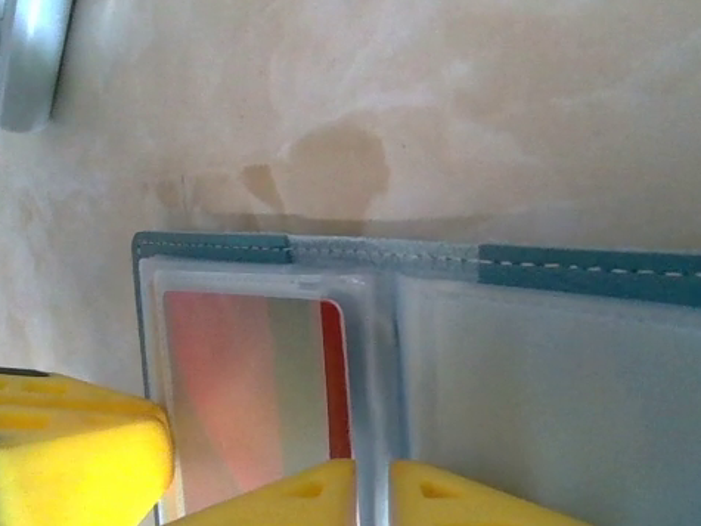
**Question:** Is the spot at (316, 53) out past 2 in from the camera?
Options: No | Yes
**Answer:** Yes

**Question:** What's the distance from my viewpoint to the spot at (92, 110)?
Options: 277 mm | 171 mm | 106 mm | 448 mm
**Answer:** 171 mm

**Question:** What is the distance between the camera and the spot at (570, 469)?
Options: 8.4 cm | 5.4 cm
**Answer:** 8.4 cm

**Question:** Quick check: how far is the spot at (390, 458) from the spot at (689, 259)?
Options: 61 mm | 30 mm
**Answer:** 61 mm

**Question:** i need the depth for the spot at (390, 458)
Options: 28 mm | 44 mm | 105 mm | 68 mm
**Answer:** 105 mm

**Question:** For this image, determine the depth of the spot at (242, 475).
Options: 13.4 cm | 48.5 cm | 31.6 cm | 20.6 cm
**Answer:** 13.4 cm

